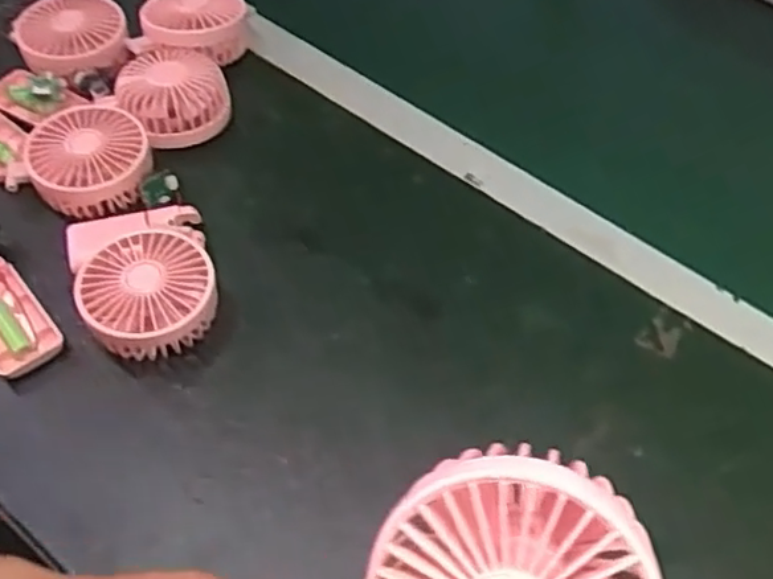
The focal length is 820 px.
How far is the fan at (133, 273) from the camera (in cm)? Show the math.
Edges: (143, 211), (142, 360)
Actual size: about 10.3 cm
Size in the image = sqrt((143 - 142)^2 + (360 - 211)^2) = 149 px
Distance from the camera = focal length * actual size / size in the image = 820 * 10.3 / 149 = 56.7 cm
